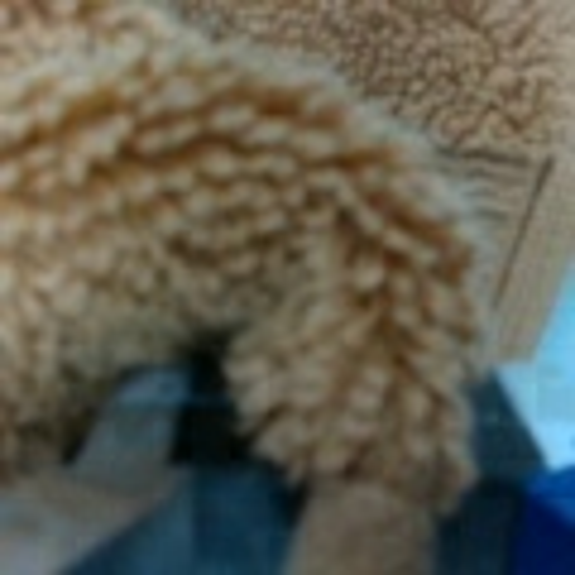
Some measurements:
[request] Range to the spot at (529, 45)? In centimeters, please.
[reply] 8.4 cm.
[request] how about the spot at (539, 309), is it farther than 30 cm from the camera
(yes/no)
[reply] No.
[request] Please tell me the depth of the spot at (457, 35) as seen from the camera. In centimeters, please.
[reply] 8.3 cm.
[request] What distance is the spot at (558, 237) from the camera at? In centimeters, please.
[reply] 9.6 cm.
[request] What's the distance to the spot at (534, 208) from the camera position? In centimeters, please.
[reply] 9.4 cm.
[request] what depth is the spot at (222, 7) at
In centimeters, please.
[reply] 8.2 cm.
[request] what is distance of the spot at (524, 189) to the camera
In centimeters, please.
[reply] 9.2 cm.
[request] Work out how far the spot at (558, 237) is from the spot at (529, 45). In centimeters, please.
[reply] 2.5 cm.
